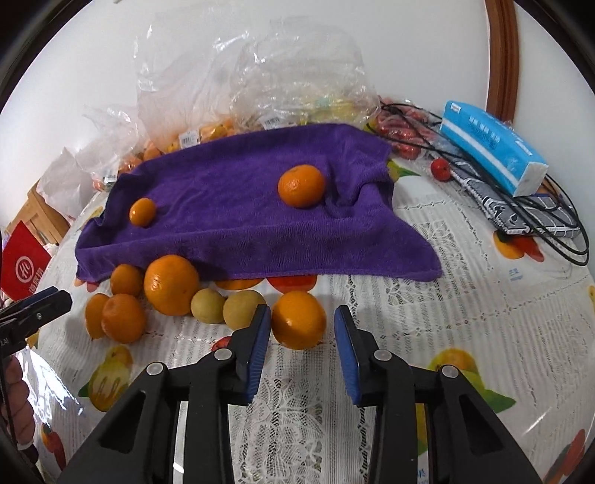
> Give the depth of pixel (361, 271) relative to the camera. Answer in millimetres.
The range from the camera to pixel (361, 271) is 156mm.
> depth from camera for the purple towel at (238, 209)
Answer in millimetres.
The distance from the camera to the purple towel at (238, 209) is 219mm.
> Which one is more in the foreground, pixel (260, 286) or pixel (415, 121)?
Between pixel (260, 286) and pixel (415, 121), the one closer to the camera is pixel (260, 286).
